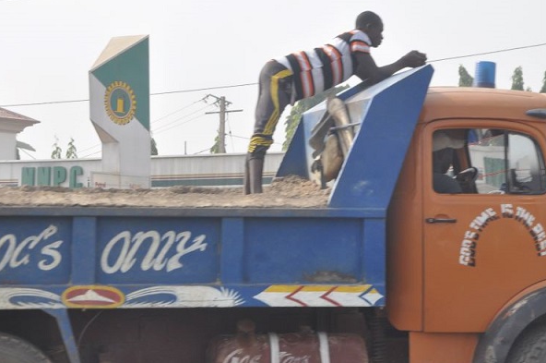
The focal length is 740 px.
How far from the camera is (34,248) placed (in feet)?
13.7

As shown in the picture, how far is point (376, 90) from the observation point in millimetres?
4791

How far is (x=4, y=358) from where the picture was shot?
413 centimetres

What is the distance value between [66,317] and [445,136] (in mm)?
2574

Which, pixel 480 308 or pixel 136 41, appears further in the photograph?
pixel 136 41

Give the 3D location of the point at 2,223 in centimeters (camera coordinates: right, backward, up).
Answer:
(-148, -413, -23)

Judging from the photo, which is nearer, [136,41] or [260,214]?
[260,214]

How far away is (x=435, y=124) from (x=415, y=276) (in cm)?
98

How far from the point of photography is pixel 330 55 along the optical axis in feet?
18.1

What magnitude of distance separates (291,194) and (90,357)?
5.57 ft

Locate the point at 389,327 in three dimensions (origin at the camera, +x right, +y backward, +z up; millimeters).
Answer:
(765, -4861, -955)

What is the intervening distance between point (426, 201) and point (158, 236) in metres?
1.65

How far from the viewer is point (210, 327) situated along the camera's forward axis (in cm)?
475

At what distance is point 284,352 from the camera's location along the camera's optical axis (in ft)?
14.8

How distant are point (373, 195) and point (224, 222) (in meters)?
0.90

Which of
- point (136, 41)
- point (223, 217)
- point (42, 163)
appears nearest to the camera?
point (223, 217)

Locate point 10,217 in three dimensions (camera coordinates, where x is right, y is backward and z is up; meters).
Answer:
(-1.44, -4.13, -0.20)

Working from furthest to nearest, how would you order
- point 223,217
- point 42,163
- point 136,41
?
point 42,163 → point 136,41 → point 223,217

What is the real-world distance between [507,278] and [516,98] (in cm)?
120

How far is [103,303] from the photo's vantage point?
4208 mm

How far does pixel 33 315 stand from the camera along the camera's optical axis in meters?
4.49

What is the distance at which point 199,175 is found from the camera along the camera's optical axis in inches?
1138

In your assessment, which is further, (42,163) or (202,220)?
(42,163)
